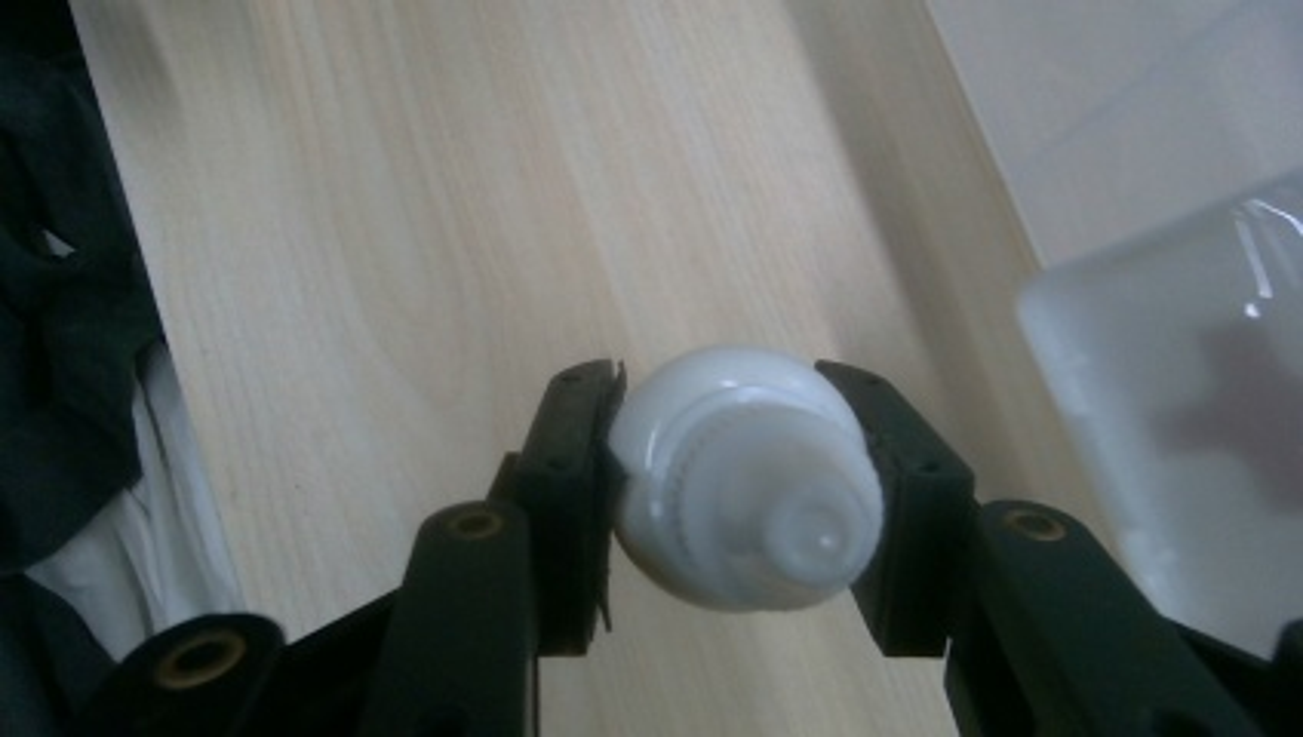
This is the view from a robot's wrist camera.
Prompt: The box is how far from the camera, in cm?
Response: 10.7 cm.

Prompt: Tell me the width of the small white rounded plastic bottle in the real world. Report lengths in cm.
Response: 3.0 cm.

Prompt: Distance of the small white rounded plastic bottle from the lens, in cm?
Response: 7.1 cm.

